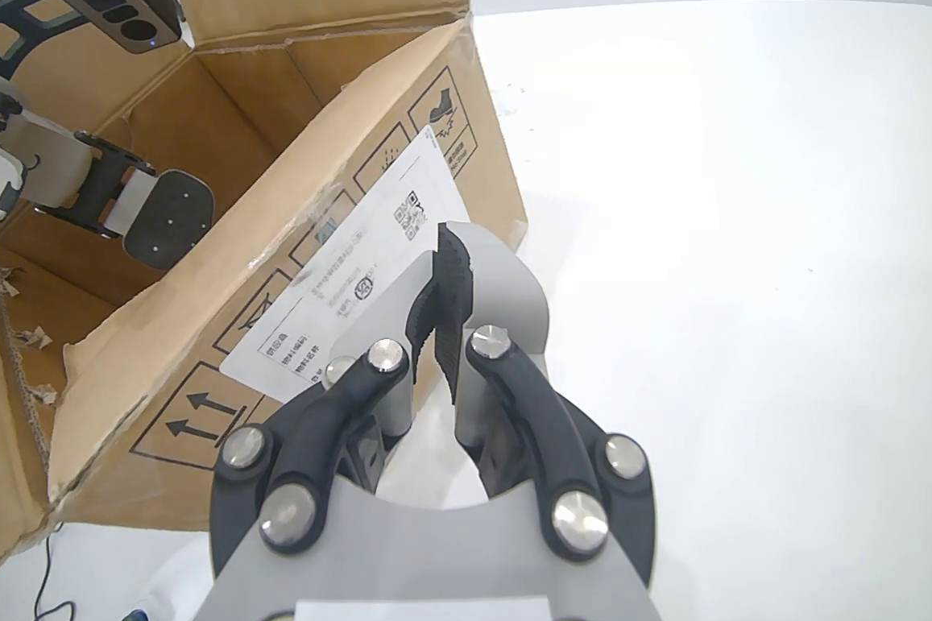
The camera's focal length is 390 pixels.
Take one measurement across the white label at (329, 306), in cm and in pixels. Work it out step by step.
Physical span ~ 12.6 cm
Opposite edges: (258, 390), (448, 169)
Span in pixels = sqrt((448 - 258)**2 + (390 - 169)**2) = 291 px
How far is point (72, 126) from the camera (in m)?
0.26
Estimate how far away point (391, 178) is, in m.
0.17
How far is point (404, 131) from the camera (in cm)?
16.3
